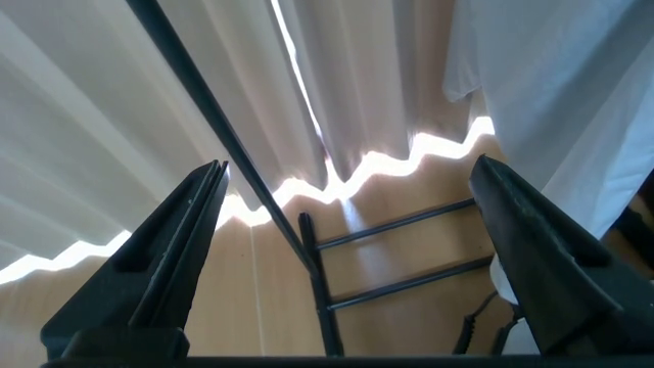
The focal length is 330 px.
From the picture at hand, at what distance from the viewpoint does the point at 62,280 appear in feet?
3.348

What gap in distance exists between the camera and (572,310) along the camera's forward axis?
10.9 cm

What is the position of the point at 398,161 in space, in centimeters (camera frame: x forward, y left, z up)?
(94.8, -21.4, 6.6)

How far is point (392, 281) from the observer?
0.796 meters

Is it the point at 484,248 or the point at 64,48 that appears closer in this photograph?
the point at 64,48

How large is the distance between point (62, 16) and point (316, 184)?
2.156 ft

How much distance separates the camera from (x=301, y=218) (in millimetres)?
934

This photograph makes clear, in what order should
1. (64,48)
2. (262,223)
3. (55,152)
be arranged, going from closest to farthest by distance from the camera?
(64,48) < (55,152) < (262,223)

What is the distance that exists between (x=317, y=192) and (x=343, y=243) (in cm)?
18.1

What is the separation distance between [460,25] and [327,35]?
0.261 metres

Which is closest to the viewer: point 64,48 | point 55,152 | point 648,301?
point 648,301

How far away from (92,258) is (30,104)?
1.898ft

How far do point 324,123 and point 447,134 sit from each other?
14.47 inches

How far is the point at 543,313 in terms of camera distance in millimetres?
123

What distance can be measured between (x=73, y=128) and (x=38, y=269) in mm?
651

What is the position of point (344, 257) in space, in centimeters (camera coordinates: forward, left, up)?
(85.4, -5.7, -18.7)

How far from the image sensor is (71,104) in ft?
2.190

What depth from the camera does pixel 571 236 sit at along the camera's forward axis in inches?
4.93

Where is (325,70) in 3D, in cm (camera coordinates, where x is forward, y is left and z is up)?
(69.6, -0.6, 23.8)

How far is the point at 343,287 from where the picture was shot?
2.668 ft

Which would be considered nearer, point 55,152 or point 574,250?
point 574,250

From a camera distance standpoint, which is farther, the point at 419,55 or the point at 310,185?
the point at 310,185

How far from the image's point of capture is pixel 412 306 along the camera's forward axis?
761 millimetres
